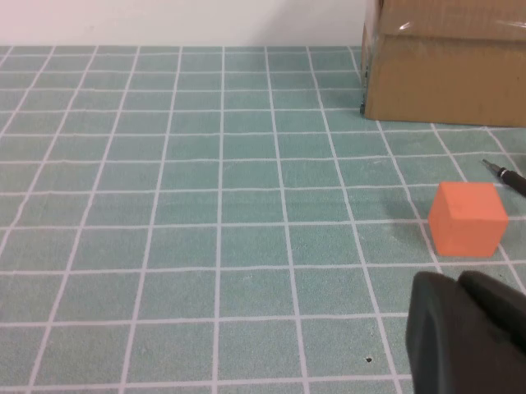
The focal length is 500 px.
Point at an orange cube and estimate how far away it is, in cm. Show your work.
Position in the image: (467, 217)
Edges: (428, 218), (507, 220)
Size in pixels = √((507 − 428)² + (220 − 218)²) = 79 px
Physical size ≈ 5.5 cm
Depth = focal length × physical size / size in pixels = 500 × 5.5 / 79 = 34.8 cm
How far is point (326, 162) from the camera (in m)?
0.424
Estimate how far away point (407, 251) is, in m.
0.344
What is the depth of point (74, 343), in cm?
29.0
